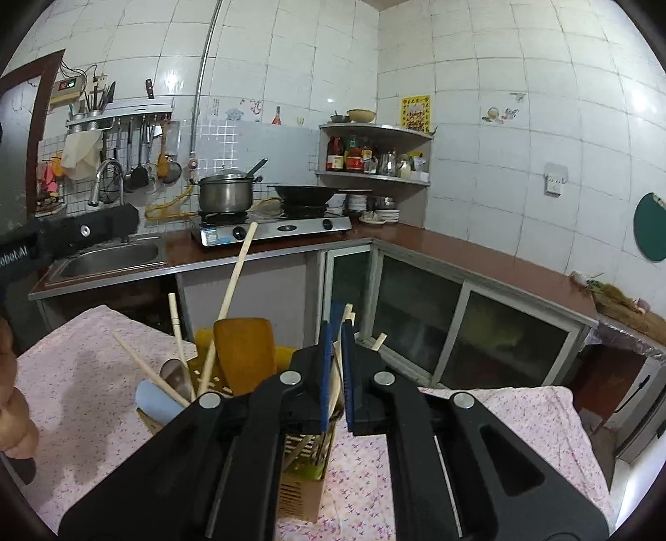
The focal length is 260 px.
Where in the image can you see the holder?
(300, 487)

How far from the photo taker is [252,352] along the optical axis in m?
0.178

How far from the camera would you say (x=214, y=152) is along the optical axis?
1180 mm

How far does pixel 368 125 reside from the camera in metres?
1.379

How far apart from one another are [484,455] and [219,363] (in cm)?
19.4

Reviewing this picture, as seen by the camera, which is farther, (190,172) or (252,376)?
(190,172)

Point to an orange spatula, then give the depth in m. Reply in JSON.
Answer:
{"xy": [246, 354], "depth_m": 0.178}

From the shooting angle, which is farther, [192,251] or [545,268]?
[545,268]

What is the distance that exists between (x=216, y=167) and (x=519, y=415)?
59.84 inches

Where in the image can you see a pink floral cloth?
(83, 395)

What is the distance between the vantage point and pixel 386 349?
1354 millimetres

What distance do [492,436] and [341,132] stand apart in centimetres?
174.7

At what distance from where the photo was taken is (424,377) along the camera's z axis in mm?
1143

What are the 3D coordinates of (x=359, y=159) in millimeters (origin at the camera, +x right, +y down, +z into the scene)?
(167, -654, 1497)

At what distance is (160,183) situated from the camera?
1029mm

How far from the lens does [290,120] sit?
139.5 cm

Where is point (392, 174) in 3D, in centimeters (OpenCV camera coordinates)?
(37.1, -56.5, 150.1)

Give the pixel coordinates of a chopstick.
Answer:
(150,371)

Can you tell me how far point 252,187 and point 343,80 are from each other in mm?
1191

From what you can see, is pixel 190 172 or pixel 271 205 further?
pixel 271 205

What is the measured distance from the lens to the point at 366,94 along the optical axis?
65.43 inches
